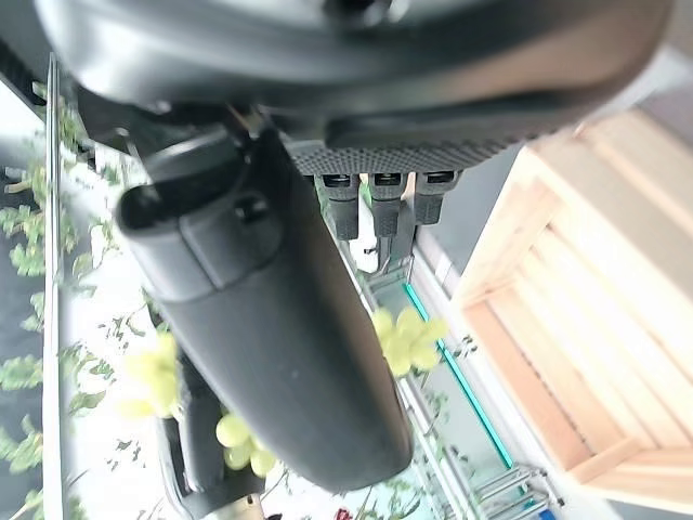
Can you tell how far pixel [229, 380] is from the camera?
=> About 2.6 inches.
Can you tell how far pixel [245, 348] is from the camera?
=> About 2.4 inches.
Can you tell how far pixel [389, 420] is from the camera?
=> About 3.4 inches.
Can you tell how far pixel [502, 349] is from the camera?
=> About 23.3 inches.
Can you tell how far pixel [580, 470] is from the camera?
=> About 19.3 inches.
